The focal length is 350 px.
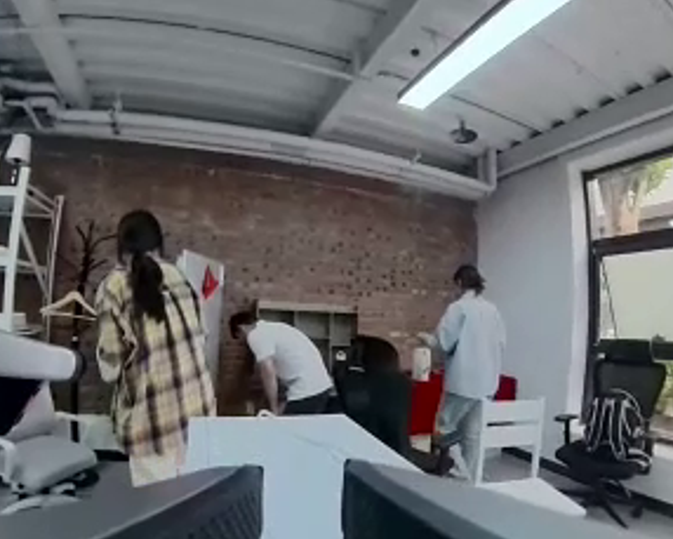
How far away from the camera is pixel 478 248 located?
12.416 feet

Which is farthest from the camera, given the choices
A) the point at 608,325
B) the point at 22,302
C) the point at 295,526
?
the point at 608,325

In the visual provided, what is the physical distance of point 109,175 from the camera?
8.278ft

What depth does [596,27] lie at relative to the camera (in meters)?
1.659

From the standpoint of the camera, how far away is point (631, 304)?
2461 mm

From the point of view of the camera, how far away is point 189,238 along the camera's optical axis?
8.926ft

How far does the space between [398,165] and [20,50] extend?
10.162 ft

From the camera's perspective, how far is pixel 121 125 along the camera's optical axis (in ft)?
7.556

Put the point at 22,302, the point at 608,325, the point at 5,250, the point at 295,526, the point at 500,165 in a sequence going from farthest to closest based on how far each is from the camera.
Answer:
the point at 500,165, the point at 608,325, the point at 22,302, the point at 5,250, the point at 295,526

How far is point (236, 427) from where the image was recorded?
55.3 cm

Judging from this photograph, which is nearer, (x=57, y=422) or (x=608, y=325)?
(x=57, y=422)

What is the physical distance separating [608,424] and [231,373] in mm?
2656

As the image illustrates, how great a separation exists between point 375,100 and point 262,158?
1.078 metres

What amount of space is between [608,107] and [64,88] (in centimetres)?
412.1

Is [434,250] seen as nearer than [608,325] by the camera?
No

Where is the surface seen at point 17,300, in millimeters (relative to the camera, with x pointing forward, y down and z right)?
(2115, 202, -2426)

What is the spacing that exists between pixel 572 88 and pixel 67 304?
12.736ft

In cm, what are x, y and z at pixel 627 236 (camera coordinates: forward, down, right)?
(253.0, -29.9, 240.0)

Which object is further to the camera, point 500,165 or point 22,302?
point 500,165

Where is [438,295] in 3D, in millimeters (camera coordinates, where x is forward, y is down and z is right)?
(3539, 255, 1035)

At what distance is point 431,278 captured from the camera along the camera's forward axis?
3.529 metres

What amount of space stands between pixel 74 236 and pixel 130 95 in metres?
1.267

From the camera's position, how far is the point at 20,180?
5.581ft
